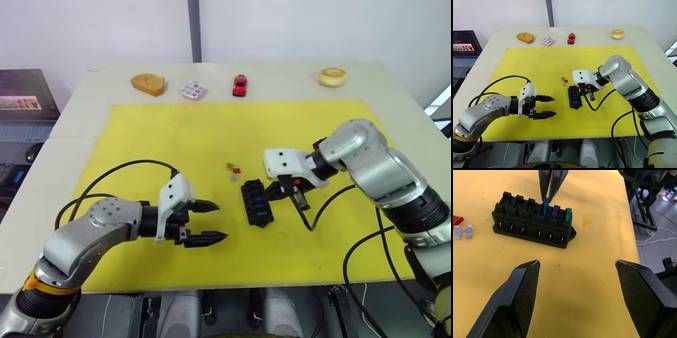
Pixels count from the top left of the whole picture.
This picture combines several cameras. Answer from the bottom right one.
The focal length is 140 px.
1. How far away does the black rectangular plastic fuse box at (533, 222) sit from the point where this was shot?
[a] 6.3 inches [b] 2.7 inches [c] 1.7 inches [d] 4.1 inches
a
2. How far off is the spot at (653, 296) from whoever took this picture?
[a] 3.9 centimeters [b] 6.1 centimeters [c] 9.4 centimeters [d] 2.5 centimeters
b
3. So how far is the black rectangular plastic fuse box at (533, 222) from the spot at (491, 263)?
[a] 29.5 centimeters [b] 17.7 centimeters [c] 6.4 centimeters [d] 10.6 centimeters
c
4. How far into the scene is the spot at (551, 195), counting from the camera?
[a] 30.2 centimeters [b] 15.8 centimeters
b
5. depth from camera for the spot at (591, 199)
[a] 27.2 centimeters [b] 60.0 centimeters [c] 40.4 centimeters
a
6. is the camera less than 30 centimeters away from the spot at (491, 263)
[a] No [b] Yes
b
